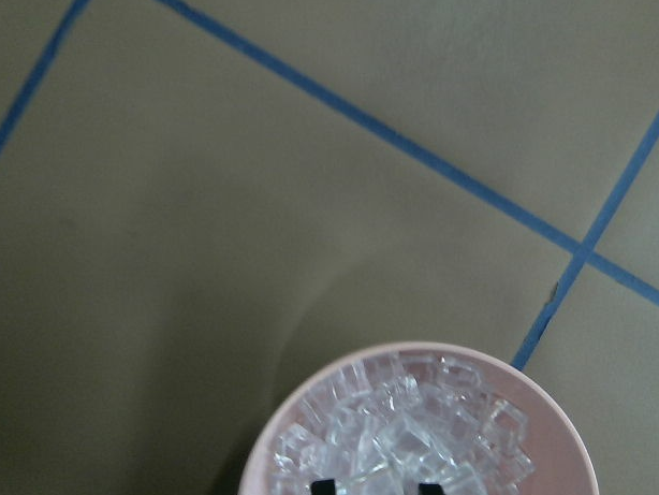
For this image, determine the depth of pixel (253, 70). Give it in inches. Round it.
About 14 in from the camera.
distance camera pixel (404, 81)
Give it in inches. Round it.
Its depth is about 14 in.
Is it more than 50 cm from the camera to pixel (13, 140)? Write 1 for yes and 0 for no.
0
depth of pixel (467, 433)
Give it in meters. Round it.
Estimated at 0.32 m.
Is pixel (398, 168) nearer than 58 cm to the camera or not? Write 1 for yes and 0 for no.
1
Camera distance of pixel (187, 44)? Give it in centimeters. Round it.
Pixel (187, 44) sits about 36 cm away.
